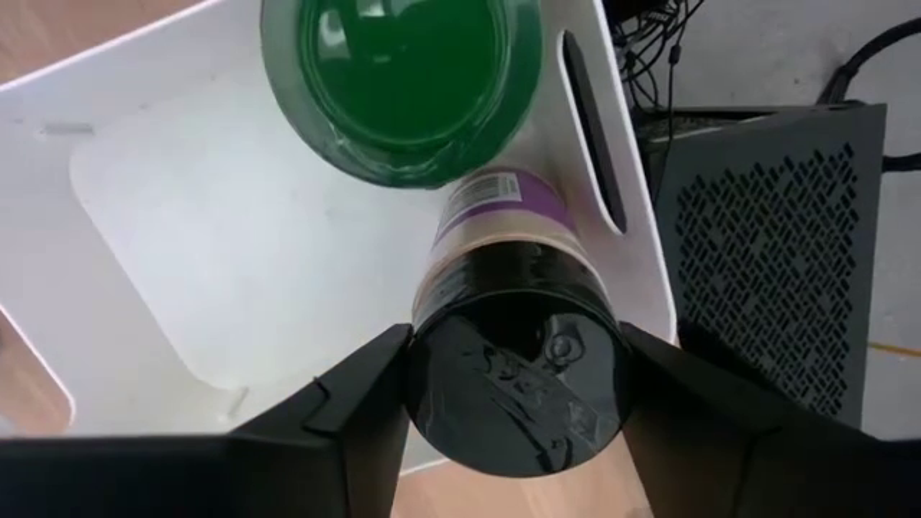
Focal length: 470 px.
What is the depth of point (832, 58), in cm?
98.4
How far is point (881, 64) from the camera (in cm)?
96.8
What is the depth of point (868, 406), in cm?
128.7
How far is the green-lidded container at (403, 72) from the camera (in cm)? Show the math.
Real size ≈ 3.9 cm
Edge pixels: (275, 94), (533, 94)
Size in pixels = 533 - 275 = 258 px
Distance = focal length · real size / size in pixels = 470 · 3.9 / 258 = 7.1 cm
